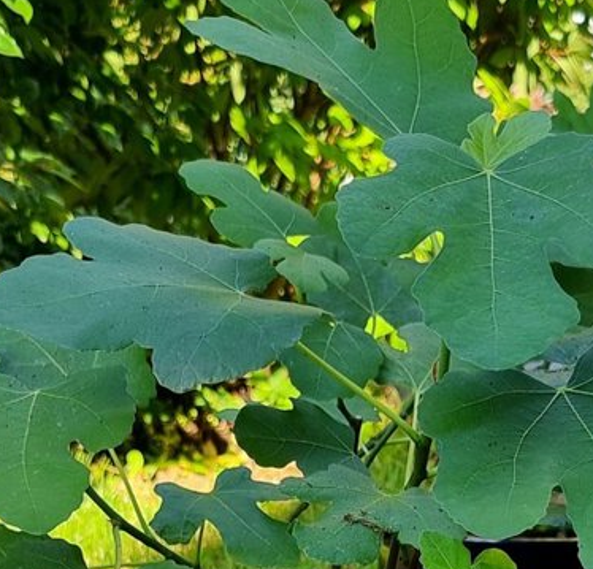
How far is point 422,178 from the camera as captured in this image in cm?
95

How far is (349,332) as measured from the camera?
1174mm

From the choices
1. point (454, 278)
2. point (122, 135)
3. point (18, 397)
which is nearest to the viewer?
point (454, 278)

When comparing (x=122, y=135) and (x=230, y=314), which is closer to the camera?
(x=230, y=314)

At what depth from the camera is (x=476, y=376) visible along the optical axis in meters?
1.03

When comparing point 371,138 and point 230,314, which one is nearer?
point 230,314

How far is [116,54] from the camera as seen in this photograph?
3787mm

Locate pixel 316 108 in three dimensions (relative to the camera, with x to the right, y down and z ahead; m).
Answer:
(0.07, -0.57, 4.31)

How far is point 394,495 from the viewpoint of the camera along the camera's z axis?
3.71 ft

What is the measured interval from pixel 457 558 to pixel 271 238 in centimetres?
36

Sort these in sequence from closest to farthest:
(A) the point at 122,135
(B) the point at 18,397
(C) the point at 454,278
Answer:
(C) the point at 454,278, (B) the point at 18,397, (A) the point at 122,135

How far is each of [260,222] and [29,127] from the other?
2.17 meters

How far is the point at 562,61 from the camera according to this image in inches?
174

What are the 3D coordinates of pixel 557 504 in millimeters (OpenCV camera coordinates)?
(325, 274, 1574)

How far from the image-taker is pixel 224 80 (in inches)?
156

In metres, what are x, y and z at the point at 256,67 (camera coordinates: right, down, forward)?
(-0.12, -0.65, 3.98)

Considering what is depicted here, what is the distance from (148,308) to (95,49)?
2783mm

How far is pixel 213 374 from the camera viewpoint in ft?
3.19

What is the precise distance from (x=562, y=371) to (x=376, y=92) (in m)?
0.31

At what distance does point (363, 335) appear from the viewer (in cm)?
118

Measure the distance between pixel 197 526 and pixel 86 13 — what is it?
2.37 metres

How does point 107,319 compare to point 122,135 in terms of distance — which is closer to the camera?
point 107,319

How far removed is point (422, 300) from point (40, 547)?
49cm
